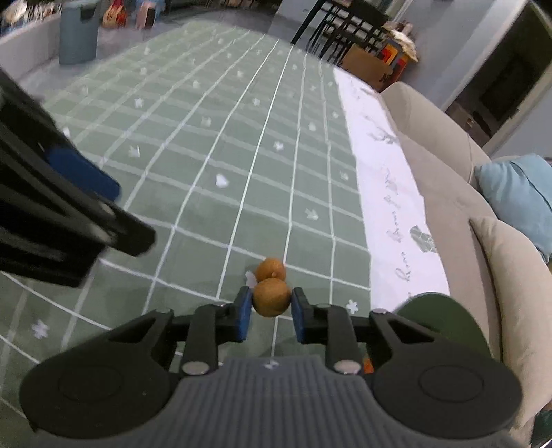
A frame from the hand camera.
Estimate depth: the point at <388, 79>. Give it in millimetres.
~1968 mm

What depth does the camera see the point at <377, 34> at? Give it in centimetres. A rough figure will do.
~211 cm

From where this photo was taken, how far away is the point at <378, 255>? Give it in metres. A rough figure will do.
~0.28 m

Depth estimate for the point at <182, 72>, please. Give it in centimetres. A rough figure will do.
~35 cm

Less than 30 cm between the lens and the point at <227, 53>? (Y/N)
N

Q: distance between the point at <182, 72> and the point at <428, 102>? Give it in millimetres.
~807 mm

